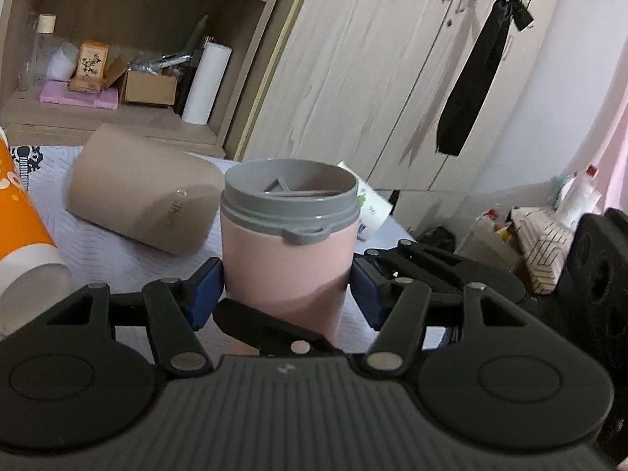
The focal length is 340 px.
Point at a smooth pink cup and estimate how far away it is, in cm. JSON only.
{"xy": [288, 214], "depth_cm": 11.2}
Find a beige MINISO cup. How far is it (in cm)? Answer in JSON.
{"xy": [149, 192], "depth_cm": 20.6}
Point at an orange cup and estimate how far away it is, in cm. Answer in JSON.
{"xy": [5, 254], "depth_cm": 11.4}
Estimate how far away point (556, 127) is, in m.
0.992
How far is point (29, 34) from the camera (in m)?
0.473
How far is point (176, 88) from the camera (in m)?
0.687
